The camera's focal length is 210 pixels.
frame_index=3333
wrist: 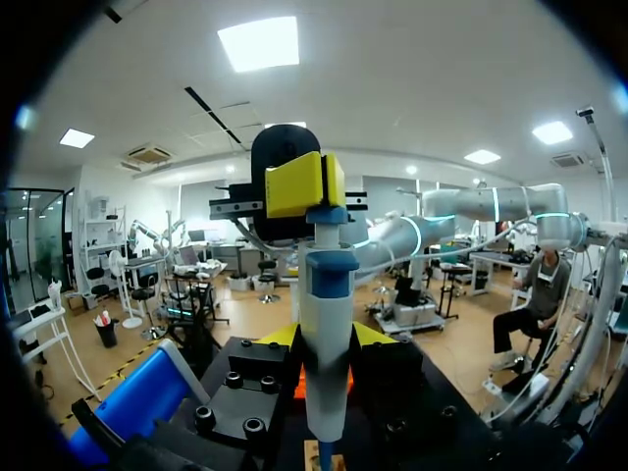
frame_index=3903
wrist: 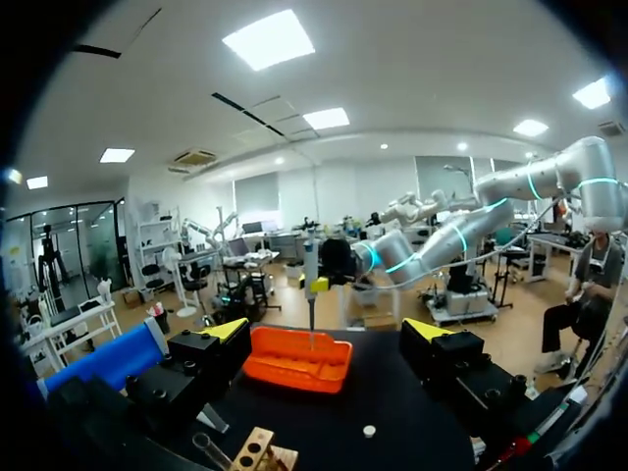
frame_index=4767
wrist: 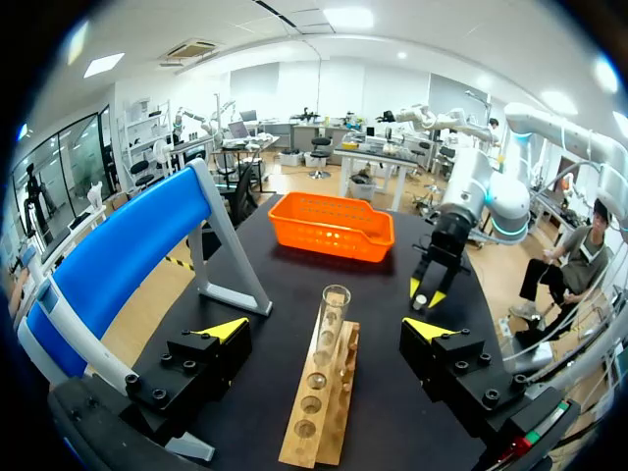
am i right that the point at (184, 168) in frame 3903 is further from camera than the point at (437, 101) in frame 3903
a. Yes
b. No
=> a.
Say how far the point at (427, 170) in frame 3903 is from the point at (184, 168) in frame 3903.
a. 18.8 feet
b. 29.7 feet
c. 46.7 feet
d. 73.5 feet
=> a.
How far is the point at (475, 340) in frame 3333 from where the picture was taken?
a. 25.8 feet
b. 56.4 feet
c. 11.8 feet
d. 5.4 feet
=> d.
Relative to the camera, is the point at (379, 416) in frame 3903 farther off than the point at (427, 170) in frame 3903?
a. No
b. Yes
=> a.
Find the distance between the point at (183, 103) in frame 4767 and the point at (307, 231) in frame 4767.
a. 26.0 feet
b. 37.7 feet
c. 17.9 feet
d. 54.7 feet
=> c.
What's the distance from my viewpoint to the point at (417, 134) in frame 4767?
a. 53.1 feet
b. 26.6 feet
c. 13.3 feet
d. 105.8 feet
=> c.
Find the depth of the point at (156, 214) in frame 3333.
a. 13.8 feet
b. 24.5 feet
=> a.
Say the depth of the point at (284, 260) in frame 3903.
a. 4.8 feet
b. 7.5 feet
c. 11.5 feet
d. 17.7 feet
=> d.
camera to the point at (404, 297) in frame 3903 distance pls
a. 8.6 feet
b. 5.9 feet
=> a.
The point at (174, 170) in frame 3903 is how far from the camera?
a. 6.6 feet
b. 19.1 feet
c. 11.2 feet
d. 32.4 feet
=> c.
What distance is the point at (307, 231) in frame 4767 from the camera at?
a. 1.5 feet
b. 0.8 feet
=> a.
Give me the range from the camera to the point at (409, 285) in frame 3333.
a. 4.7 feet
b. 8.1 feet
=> b.
